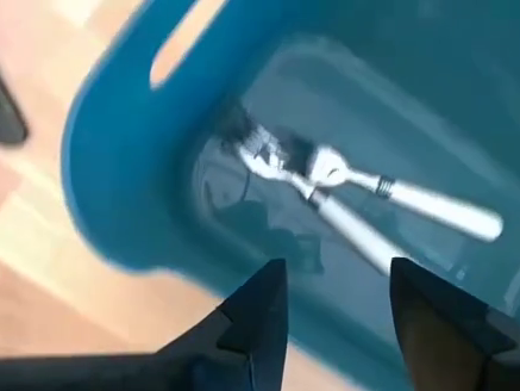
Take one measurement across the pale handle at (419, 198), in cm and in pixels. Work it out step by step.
Actual size ≈ 11.0 cm
Endpoints: (355, 173), (501, 231)
Size in pixels = √((501 − 355)² + (231 − 173)²) = 157 px
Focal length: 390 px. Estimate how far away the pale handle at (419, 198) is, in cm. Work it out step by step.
Distance = focal length × actual size / size in pixels = 390 × 11.0 / 157 = 27.3 cm
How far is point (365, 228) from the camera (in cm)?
25.5
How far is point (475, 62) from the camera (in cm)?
20.9
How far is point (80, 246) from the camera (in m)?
0.233
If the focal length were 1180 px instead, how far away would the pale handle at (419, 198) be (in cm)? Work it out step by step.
Distance = focal length × actual size / size in pixels = 1180 × 11.0 / 157 = 82.7 cm
